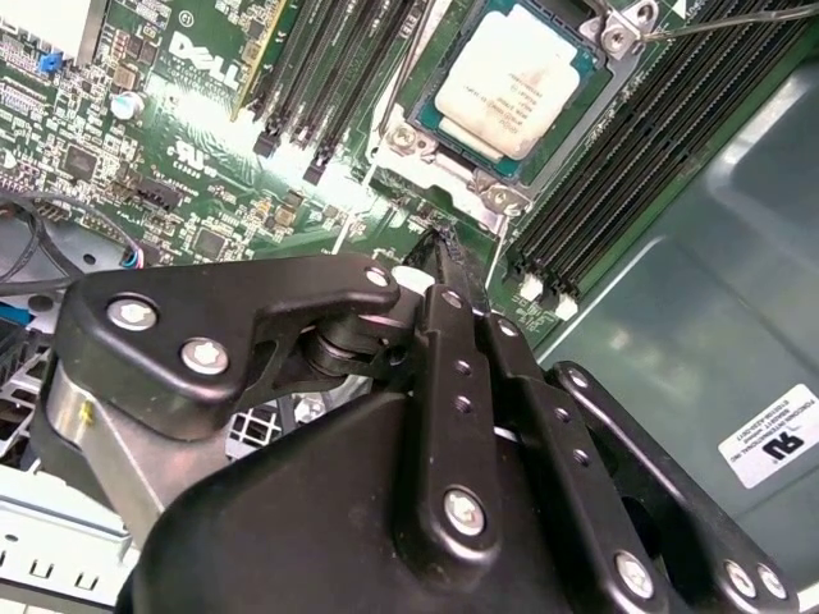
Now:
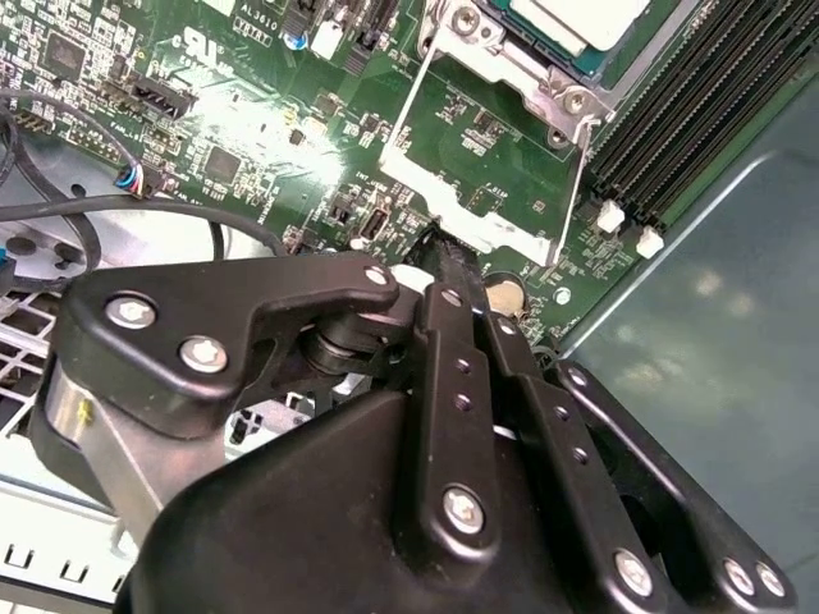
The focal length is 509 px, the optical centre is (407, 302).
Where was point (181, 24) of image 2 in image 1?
[174, 138]
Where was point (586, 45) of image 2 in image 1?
[503, 155]
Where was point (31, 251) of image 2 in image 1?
[49, 307]
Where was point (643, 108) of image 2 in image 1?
[555, 201]
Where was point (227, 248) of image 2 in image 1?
hidden
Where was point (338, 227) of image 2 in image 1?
hidden
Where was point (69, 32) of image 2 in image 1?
[84, 145]
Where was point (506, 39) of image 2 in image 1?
[437, 150]
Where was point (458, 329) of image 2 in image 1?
on the gripper
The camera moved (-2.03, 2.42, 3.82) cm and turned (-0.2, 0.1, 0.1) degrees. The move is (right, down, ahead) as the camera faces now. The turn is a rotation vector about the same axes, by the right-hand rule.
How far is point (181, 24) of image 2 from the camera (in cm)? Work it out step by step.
Match in image 1: (174, 138)
Lens distortion: small
With the camera's turn undone = (174, 138) rotated by (0.2, -0.1, -0.1) degrees = (172, 136)
Shift in y = 136 - 24 = 112 px
Pixels from centre = 136 - 302 = -166 px
Depth = (focal length × move down - pixels from centre × move ahead) / shift = (509 × 2.42 - (-166) × 3.82) / 112 = (1231.78 - (-634.12)) / 112 = 1865.9 / 112 = 16.7 cm
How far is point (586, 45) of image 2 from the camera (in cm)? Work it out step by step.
Match in image 1: (503, 155)
Lens distortion: small
With the camera's turn undone = (503, 155) rotated by (0.2, -0.1, -0.1) degrees = (502, 153)
Shift in y = 153 - 45 = 108 px
Pixels from centre = 153 - 302 = -149 px
Depth = (focal length × move down - pixels from centre × move ahead) / shift = (509 × 2.42 - (-149) × 3.82) / 108 = (1231.78 - (-569.18)) / 108 = 1800.96 / 108 = 16.7 cm
